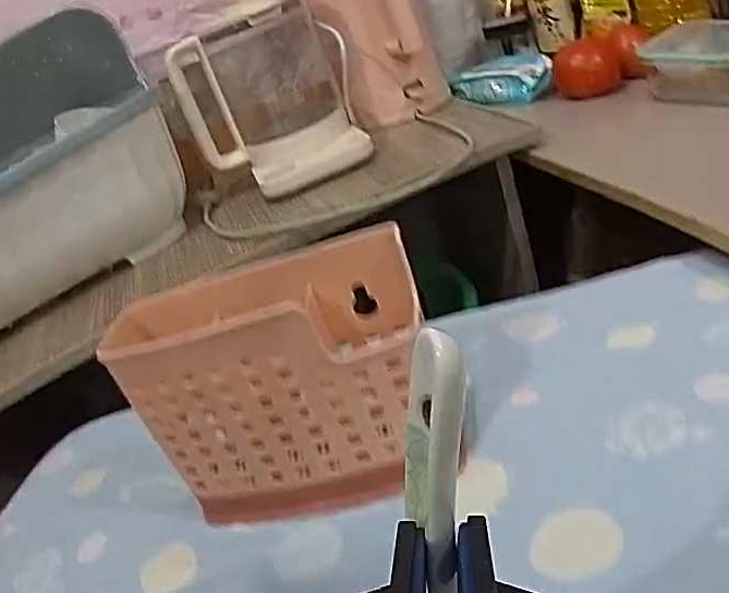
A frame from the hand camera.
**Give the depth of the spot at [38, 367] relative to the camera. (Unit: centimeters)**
Close to 63.0 cm.

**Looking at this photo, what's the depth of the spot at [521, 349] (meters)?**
The depth is 0.484 m.

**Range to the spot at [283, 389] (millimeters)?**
That's 370 mm.

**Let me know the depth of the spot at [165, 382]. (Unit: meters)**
Somewhere near 0.379 m.

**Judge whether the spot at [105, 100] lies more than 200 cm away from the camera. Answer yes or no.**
No.

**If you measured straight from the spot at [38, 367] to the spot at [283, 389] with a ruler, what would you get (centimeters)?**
That's roughly 38.8 cm.

